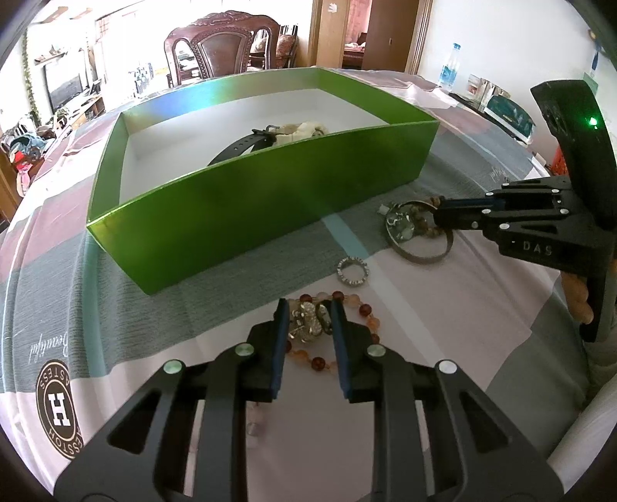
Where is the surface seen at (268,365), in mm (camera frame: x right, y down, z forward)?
(-14, 40, 72)

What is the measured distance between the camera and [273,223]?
15.3 centimetres

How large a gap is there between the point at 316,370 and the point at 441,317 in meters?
0.09

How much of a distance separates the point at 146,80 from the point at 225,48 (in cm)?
439.0

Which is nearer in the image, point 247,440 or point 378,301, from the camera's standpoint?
point 247,440

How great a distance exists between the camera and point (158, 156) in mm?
224

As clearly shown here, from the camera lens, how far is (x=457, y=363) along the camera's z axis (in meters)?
0.12

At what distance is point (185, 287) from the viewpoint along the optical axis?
0.14 meters

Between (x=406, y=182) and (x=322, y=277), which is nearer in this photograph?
(x=322, y=277)

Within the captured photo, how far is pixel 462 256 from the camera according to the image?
0.17 m

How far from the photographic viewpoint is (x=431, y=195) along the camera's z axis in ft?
0.71

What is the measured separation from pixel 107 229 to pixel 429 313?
19.3 centimetres

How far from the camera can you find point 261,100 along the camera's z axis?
0.27 m

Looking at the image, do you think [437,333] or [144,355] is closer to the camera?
[144,355]

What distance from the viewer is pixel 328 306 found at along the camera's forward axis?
136 mm

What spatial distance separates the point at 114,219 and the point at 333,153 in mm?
125

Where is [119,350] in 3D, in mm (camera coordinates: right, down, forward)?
(-121, 67, 104)

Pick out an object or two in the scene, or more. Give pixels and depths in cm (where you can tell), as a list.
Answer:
- green box [269,185]: 12.7 cm
- red bead bracelet [365,309]
